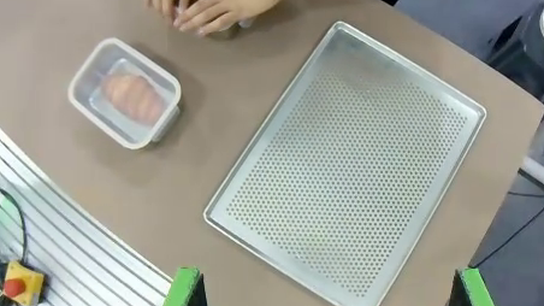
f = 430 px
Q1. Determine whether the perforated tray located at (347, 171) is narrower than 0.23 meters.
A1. no

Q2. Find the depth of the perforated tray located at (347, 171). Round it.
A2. 69 centimeters

